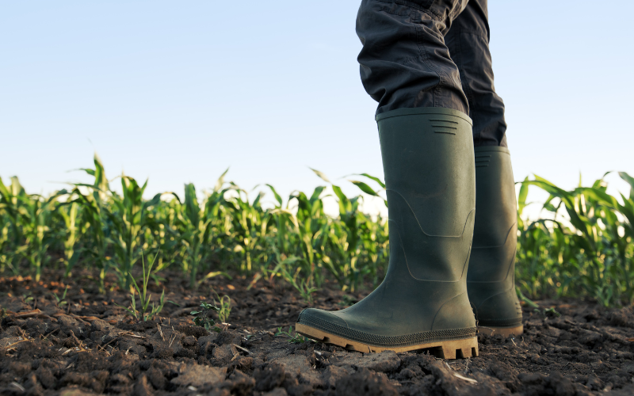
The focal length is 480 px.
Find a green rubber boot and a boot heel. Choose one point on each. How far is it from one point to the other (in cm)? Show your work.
Green rubber boot: pixel (417, 243), depth ≈ 78.9 cm
Boot heel: pixel (460, 348), depth ≈ 80.4 cm
Offset in the image plane ≈ 19.4 cm
Depth offset = 80.4 − 78.9 = 1.5 cm
Straight-line distance = √(offset in the image plane² + depth offset²) = √(19.4² + 1.5²) = 19.5 cm
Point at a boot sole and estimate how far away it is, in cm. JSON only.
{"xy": [433, 347], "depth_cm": 79.9}
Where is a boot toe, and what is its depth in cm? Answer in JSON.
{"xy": [320, 318], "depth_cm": 75.8}
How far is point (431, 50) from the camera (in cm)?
78.8
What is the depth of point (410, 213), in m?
0.790
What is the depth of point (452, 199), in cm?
78.9
